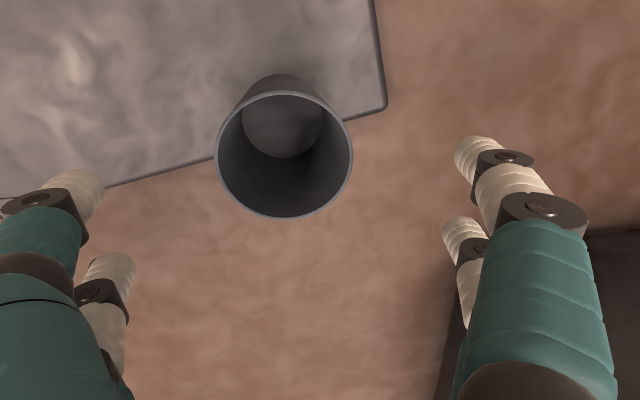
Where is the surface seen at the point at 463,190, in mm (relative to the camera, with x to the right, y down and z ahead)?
(147, -10, 340)

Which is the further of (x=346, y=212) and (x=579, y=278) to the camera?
(x=346, y=212)

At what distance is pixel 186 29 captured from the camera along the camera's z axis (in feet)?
0.753

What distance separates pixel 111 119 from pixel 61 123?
0.036 m

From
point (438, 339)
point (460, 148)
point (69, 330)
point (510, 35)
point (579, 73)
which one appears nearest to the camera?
point (69, 330)

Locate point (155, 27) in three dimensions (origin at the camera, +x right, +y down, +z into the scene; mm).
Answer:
(-112, -118, 227)

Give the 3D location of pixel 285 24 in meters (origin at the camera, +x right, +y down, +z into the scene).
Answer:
(-0.024, -0.124, 0.235)

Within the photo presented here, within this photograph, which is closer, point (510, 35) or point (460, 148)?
point (460, 148)

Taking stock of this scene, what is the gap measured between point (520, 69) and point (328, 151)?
0.632 ft

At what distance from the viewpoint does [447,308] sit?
0.423m

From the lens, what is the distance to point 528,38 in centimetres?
27.6

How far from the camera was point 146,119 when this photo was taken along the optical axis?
25.5 centimetres

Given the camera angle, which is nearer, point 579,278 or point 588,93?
point 579,278

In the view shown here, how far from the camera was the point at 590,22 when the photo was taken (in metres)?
0.275

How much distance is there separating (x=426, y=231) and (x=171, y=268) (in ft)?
0.894

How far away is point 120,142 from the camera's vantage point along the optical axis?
0.261 meters

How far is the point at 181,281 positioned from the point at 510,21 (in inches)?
15.32

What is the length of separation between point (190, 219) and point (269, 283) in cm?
11.2

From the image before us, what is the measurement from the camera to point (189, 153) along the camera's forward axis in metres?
0.271

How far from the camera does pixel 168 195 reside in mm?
306

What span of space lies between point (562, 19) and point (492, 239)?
0.971 ft

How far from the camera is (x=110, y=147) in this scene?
0.859ft

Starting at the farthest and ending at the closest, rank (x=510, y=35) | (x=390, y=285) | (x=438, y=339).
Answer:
1. (x=438, y=339)
2. (x=390, y=285)
3. (x=510, y=35)
